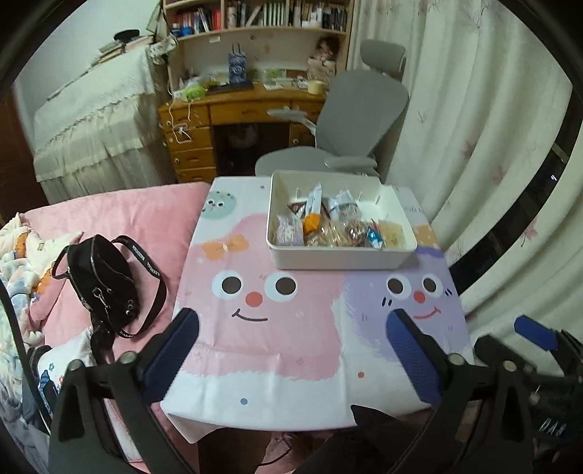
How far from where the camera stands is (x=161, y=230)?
69.3 cm

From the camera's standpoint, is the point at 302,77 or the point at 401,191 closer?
the point at 401,191

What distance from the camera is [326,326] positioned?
40.7 centimetres

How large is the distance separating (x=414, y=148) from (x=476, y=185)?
0.325 metres

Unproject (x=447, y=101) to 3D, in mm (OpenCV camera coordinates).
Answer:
(468, -434, 436)

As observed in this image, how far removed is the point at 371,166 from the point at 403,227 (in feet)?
1.255

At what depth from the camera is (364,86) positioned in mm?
792

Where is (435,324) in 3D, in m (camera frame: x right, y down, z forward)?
(0.326, 0.172, 0.403)

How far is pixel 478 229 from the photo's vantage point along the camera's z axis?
38.6cm

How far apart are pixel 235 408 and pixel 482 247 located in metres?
0.684

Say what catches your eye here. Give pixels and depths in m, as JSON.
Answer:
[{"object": "table", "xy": [328, 346], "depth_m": 0.382}, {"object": "pink bedcover", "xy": [120, 215], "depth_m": 0.727}]

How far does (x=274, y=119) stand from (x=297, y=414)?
138.3 centimetres

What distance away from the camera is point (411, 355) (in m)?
0.080

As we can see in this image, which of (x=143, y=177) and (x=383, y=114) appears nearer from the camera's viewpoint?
(x=383, y=114)

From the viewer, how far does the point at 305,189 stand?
1.952 feet

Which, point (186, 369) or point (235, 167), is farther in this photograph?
point (235, 167)

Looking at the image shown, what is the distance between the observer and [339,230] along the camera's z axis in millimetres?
493

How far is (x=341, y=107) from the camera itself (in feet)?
3.017
